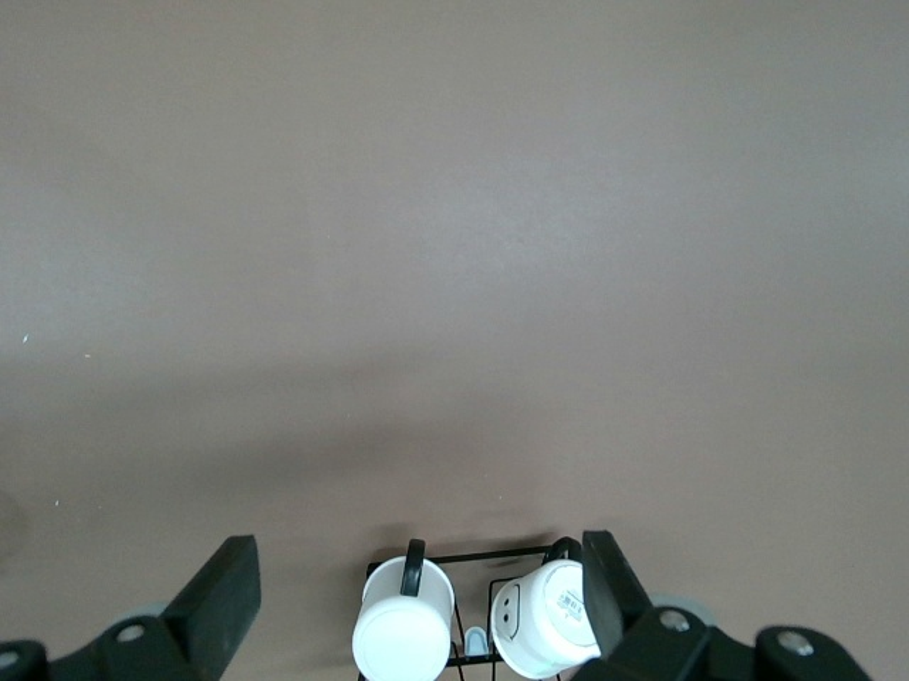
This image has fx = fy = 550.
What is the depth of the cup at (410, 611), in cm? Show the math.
Real size ≈ 8.4 cm
Opposite edges: (361, 607), (451, 615)
Size in the image = √((451 - 361)² + (615 - 607)²) = 90 px
Distance = focal length · real size / size in the image = 550 · 8.4 / 90 = 51.3 cm
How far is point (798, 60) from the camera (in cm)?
57.8
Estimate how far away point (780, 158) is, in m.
0.59
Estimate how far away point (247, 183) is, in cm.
57.9
